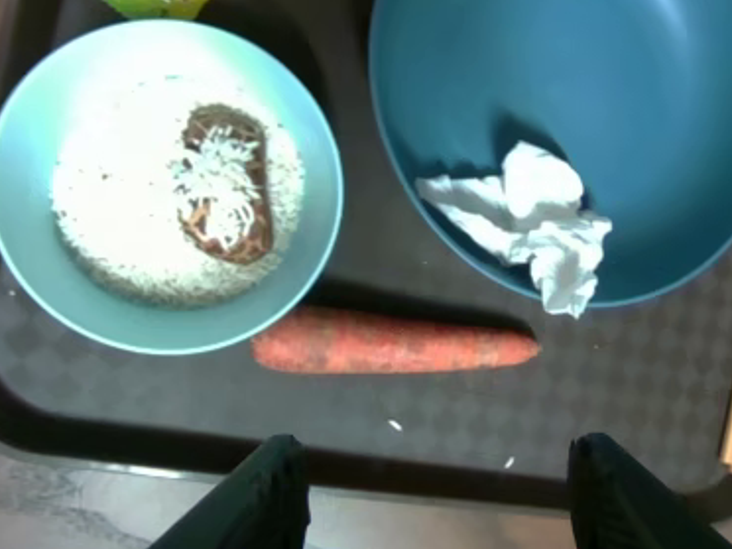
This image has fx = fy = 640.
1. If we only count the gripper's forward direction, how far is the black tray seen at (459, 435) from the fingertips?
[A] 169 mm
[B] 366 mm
[A] 169 mm
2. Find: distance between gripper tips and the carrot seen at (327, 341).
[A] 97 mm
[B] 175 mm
[B] 175 mm
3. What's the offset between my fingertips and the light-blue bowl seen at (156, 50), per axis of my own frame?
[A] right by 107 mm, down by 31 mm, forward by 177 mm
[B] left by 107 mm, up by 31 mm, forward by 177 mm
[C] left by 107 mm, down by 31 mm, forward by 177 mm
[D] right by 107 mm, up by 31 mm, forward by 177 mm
[B] left by 107 mm, up by 31 mm, forward by 177 mm
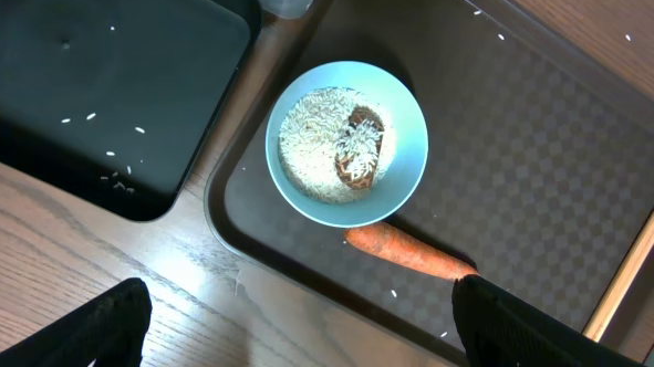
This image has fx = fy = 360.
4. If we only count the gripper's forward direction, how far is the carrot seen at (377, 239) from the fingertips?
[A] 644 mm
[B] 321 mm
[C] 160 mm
[C] 160 mm
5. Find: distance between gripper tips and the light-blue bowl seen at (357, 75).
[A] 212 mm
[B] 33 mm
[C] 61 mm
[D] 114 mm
[A] 212 mm
